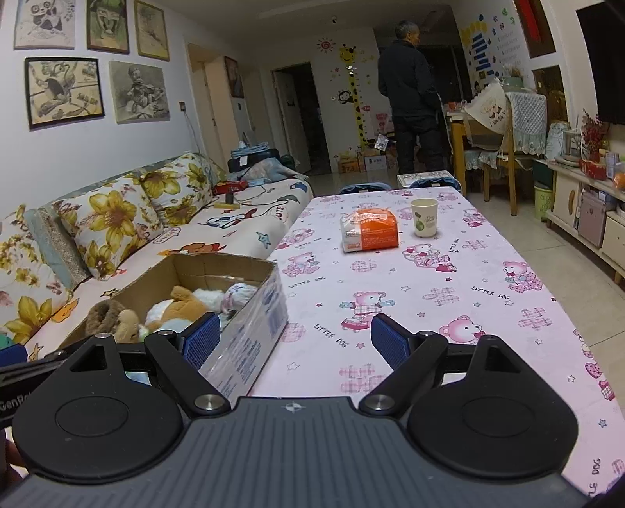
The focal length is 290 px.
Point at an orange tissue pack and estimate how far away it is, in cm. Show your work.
Position in the image: (367, 228)
Edges: (341, 232), (397, 226)
Apparent size = sqrt((397 - 341)^2 + (232 - 226)^2) = 56 px
Real size: about 11.4 cm
Distance from the camera = focal length * real size / apparent size = 290 * 11.4 / 56 = 59.0 cm
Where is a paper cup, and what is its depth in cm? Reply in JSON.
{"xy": [424, 208], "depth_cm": 56.1}
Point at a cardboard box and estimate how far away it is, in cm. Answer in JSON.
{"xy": [248, 339], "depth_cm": 30.1}
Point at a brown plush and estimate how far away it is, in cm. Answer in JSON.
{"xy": [185, 306], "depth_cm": 29.8}
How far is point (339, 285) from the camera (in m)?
0.485
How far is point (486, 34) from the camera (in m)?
1.659
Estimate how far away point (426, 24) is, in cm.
288.5
